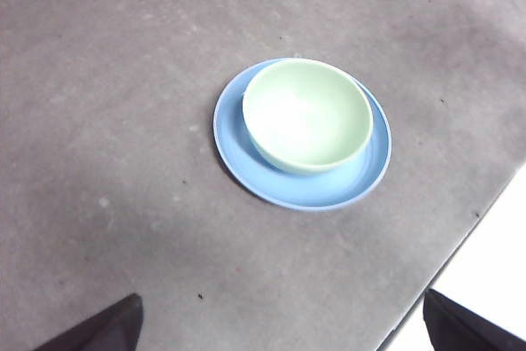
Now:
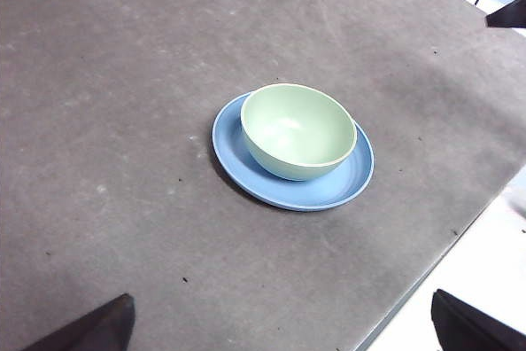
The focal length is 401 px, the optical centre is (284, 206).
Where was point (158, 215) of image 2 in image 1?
[165, 227]
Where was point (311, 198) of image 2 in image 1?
[325, 192]
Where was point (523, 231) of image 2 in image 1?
out of view
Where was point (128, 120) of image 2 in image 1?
[121, 113]
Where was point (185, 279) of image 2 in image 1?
[200, 296]
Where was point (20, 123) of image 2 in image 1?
[8, 131]
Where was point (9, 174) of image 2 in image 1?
[6, 194]
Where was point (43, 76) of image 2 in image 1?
[23, 67]
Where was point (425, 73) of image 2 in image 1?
[449, 10]
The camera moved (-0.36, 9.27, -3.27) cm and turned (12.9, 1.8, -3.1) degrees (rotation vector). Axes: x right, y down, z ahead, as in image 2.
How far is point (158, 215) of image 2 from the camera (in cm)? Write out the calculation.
Match in image 1: (165, 227)
Lens distortion: small
Without the rotation = (165, 227) rotated by (-12.9, -1.8, 3.1) degrees = (143, 314)
Disparity in y = 314 - 215 = 99 px
Pixels from centre = 314 - 206 = 108 px
Depth = (focal length * move down - pixels from centre * move ahead) / disparity = (401 * 9.27 - 108 * (-3.27)) / 99 = (3717.27 - (-353.16)) / 99 = 4070.43 / 99 = 41.1 cm
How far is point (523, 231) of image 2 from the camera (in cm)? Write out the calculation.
Match in image 1: out of view, so can't triangulate
Depth ≈ 51.2 cm
